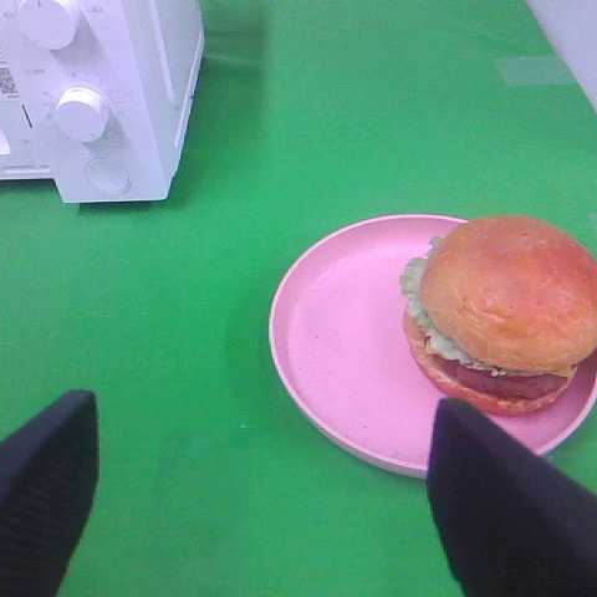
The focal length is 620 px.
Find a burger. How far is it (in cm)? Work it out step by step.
Location: (508, 311)
Opposite edges: (432, 380), (574, 238)
Span in the image = √((574 − 432)² + (380 − 238)²) = 201 px
Physical span ≈ 11.6 cm
Distance = focal length × physical span ÷ span in the image = 620 × 11.6 ÷ 201 = 35.8 cm
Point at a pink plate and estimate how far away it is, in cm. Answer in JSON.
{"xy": [351, 336], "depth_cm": 43.4}
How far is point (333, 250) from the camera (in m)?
0.47
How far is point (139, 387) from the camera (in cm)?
42.1
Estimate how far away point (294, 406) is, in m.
0.40
